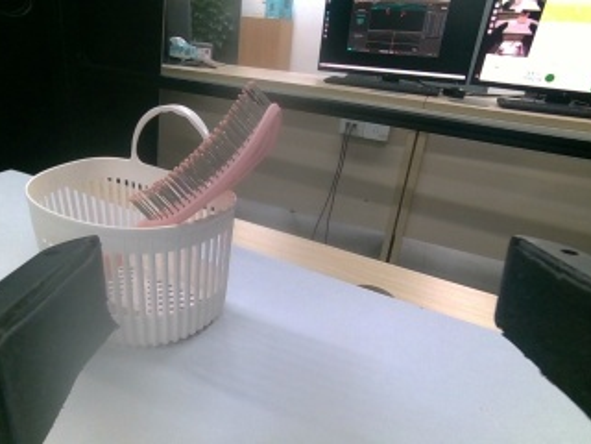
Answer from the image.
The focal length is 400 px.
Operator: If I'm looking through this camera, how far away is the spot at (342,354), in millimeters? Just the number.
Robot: 299
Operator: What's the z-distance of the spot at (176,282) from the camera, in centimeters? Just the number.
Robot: 26.3
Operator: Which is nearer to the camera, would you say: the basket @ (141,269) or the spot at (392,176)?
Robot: basket @ (141,269)
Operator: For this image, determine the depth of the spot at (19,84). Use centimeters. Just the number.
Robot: 133.7
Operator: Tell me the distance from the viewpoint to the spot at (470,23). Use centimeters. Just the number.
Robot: 149.4
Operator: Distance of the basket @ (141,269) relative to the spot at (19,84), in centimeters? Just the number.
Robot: 149.5
